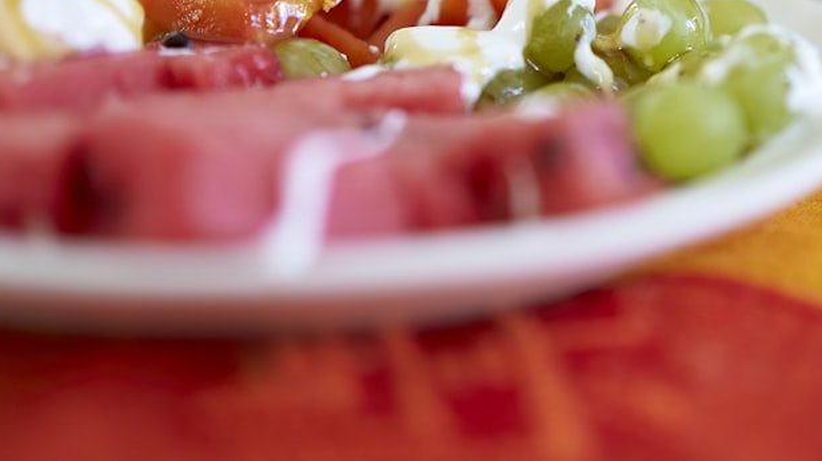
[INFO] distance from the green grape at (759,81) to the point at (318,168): 0.083 metres
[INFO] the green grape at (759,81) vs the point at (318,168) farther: the green grape at (759,81)
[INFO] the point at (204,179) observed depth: 0.284 metres
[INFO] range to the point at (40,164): 0.287 metres
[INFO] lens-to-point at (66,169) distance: 0.290 metres
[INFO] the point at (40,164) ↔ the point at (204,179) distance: 0.025 metres
